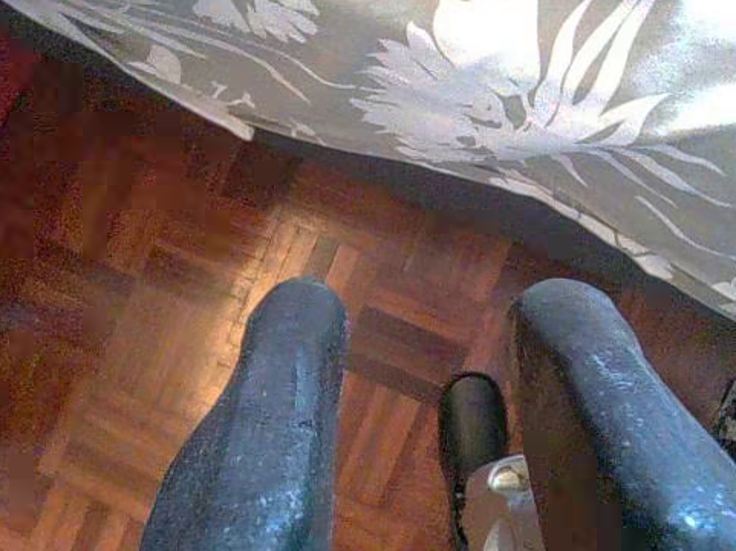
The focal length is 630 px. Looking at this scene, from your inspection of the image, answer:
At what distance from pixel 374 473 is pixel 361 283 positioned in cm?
21.6

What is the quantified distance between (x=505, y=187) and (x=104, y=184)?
20.97 inches

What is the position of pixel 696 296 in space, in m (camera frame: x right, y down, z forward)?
(0.231, 0.015, 0.425)

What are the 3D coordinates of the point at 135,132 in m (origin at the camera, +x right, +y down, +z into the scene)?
(-0.281, -0.172, 0.747)

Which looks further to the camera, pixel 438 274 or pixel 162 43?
pixel 438 274

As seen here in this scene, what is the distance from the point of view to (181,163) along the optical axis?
0.738 meters

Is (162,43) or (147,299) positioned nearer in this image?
(162,43)

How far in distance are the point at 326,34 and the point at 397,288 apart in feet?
1.358

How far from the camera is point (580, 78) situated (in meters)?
0.275

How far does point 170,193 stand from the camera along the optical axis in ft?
2.419

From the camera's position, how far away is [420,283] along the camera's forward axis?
0.696 metres

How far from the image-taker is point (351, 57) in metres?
0.321

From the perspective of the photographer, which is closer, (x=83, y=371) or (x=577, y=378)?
(x=577, y=378)

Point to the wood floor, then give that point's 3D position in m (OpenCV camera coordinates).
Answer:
(117, 361), at (-0.299, 0.103, 0.733)

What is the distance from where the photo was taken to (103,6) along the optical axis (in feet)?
1.253

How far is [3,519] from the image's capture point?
73.9cm

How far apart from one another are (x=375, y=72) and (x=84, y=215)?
553 millimetres

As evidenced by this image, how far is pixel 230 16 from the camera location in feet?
1.080
